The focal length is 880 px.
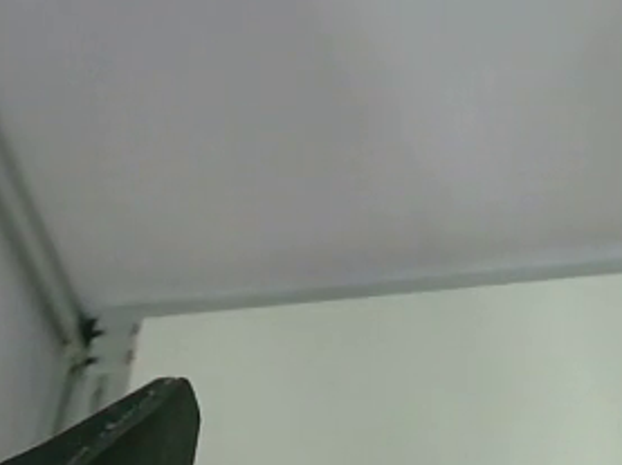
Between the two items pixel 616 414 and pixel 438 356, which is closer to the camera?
pixel 616 414

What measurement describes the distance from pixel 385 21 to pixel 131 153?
207 mm

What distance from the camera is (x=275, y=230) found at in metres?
0.696

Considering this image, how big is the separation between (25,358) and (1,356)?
0.128ft

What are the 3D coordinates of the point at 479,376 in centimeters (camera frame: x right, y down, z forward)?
(12.2, 10.4, 62.3)

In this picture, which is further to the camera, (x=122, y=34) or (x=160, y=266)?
(x=160, y=266)

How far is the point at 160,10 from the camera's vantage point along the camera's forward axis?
1.910 feet

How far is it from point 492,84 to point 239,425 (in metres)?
0.299

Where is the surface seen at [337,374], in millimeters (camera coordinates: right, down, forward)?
(20, 104, 644)

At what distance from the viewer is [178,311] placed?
73.1 centimetres

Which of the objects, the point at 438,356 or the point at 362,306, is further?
the point at 362,306

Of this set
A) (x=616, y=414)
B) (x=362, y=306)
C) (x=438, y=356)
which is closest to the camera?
(x=616, y=414)

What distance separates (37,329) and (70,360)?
43 mm

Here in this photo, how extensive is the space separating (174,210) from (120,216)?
4.2 cm

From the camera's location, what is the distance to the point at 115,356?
711 millimetres

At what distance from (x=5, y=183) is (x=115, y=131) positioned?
86mm

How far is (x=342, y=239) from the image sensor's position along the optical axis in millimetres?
702

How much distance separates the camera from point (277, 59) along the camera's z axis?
602 millimetres

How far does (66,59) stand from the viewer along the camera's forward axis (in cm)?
60.7

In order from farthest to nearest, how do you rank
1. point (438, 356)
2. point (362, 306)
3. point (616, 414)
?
1. point (362, 306)
2. point (438, 356)
3. point (616, 414)

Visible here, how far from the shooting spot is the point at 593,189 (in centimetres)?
66.5

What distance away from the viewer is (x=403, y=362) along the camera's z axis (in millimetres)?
643

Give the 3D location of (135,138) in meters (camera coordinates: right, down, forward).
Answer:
(-0.122, -0.066, 0.645)
